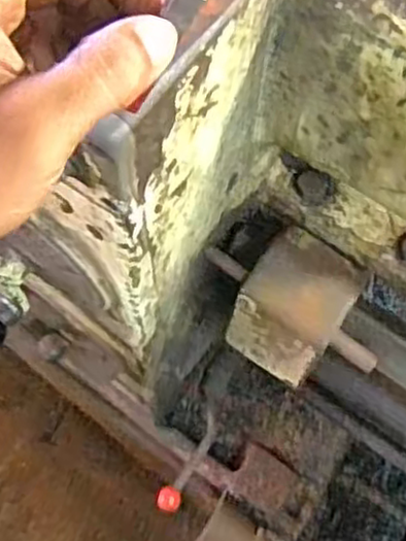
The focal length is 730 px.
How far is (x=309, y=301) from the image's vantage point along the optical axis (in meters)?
0.598

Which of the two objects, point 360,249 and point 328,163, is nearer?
point 328,163

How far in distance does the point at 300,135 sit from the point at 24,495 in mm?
1124

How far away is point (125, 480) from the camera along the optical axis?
1473 millimetres

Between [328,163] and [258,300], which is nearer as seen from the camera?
[328,163]

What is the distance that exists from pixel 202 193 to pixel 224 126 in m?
0.067

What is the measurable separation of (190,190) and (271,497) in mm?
581

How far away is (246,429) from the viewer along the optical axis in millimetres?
1010

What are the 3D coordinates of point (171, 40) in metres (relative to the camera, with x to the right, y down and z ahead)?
(-0.010, -0.071, 0.216)

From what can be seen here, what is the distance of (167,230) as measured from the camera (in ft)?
1.579

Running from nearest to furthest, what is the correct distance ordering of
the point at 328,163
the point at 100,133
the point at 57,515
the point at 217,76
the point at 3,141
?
the point at 3,141, the point at 100,133, the point at 217,76, the point at 328,163, the point at 57,515

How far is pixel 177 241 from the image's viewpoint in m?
0.525

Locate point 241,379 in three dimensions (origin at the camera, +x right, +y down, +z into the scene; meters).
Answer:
(0.052, 0.140, 1.007)

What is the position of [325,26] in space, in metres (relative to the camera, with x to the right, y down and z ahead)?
(0.069, -0.136, 0.390)

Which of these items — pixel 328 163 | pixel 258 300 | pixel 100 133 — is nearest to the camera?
pixel 100 133

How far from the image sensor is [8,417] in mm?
1475

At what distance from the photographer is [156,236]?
47.0 centimetres

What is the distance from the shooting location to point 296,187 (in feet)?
2.121

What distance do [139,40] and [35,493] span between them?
134.4 centimetres

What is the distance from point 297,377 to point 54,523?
93.1 cm

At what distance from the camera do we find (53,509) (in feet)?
4.704

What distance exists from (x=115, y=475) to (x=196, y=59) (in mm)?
1235

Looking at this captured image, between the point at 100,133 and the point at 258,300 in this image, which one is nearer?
the point at 100,133
